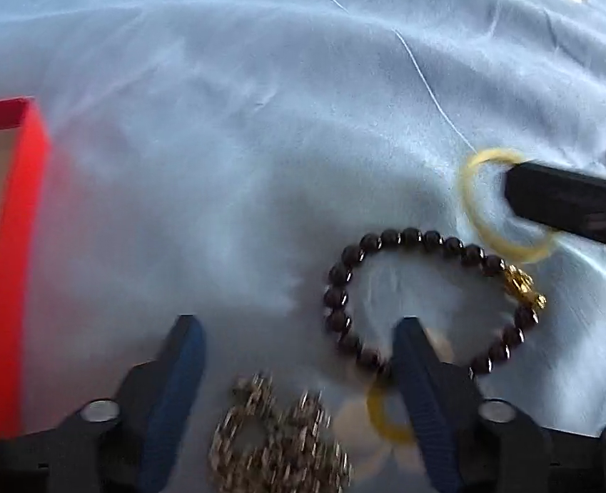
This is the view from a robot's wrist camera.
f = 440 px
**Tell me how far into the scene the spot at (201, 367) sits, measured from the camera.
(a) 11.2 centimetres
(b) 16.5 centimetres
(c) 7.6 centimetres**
a

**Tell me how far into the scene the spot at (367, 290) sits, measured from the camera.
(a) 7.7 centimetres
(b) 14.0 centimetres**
b

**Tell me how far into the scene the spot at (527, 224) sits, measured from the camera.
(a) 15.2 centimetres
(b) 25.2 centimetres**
a

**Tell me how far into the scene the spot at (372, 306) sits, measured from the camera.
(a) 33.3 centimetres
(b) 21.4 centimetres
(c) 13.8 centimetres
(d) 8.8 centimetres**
c

